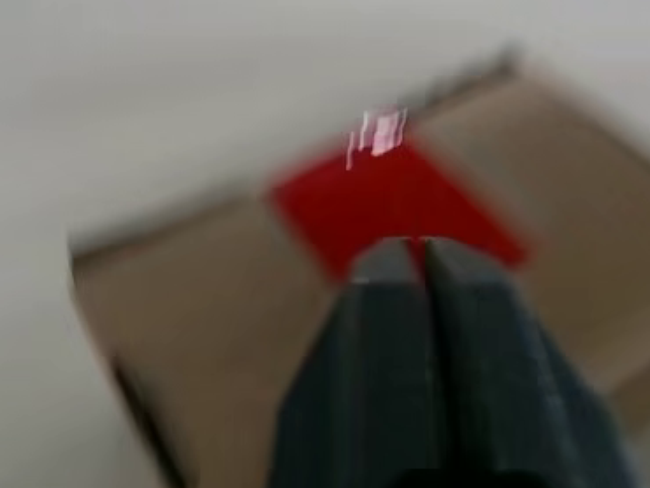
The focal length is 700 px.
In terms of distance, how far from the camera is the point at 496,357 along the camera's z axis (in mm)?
65

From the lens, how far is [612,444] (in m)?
0.062

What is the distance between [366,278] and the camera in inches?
3.02

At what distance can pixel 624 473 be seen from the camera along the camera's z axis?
60mm

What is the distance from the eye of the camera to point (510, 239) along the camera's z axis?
0.420 feet

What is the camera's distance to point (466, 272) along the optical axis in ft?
0.252
